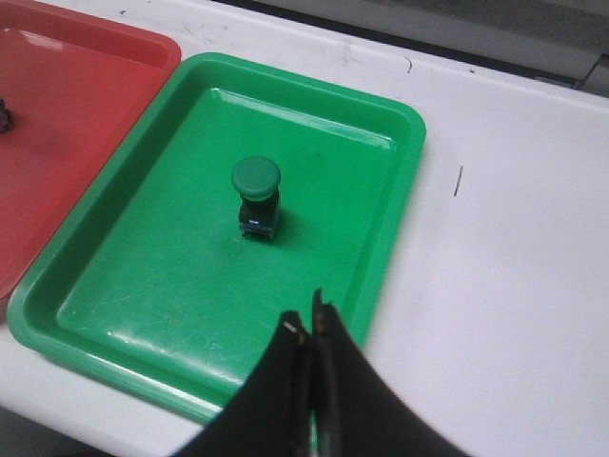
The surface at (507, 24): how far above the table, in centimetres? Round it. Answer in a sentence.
Its height is 6 cm.
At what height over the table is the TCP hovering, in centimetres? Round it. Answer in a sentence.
The tips are 25 cm up.
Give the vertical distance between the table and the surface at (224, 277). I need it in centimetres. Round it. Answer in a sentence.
Its height is 0 cm.
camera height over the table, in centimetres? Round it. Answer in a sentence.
The camera is at 36 cm.
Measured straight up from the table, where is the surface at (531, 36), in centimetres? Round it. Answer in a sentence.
Its height is 5 cm.
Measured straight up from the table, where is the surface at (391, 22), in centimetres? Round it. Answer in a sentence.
It's 2 cm up.
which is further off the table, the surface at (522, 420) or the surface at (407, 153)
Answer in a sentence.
It's the surface at (407, 153).
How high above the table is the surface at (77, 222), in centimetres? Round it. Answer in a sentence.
It's 3 cm up.
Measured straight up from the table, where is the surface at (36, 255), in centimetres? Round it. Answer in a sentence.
It's 3 cm up.
